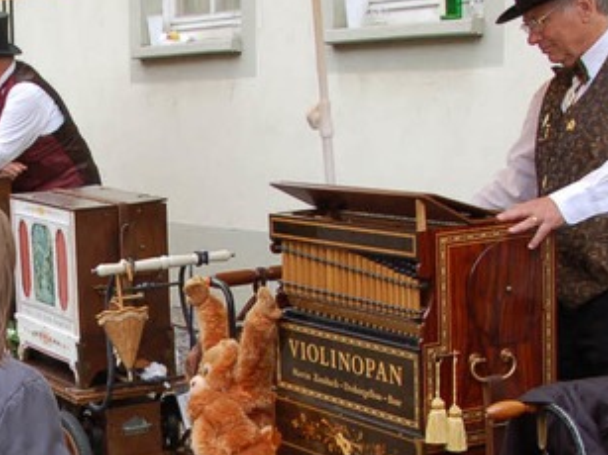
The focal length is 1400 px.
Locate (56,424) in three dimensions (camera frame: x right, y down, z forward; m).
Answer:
(-0.45, 0.36, 2.53)

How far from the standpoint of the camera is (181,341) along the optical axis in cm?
802

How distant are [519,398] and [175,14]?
270 inches

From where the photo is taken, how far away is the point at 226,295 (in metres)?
4.14

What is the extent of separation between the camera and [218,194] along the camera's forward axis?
894cm

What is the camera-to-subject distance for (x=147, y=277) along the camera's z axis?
4972mm

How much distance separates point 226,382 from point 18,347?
184cm

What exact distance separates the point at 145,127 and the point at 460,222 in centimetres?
653

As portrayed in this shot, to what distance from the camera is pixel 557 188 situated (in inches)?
146

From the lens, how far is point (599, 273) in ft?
11.7

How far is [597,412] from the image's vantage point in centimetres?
315

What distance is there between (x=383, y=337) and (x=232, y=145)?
5.44 meters

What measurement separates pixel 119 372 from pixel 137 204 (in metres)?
0.63

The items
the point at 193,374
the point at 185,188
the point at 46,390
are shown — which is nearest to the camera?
the point at 46,390

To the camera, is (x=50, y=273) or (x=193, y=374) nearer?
(x=193, y=374)

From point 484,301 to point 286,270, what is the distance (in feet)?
2.21

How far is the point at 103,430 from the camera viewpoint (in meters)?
5.00

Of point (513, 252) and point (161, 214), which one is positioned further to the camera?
point (161, 214)

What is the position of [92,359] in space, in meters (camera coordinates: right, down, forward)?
(-0.76, 0.47, 4.96)

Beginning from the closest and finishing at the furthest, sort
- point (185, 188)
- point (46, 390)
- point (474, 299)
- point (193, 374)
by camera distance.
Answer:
point (46, 390) → point (474, 299) → point (193, 374) → point (185, 188)

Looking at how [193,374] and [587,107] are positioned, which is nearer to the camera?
[587,107]

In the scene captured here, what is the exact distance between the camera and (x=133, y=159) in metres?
9.78

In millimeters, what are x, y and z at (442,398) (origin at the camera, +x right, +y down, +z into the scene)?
(328, 406, 3313)
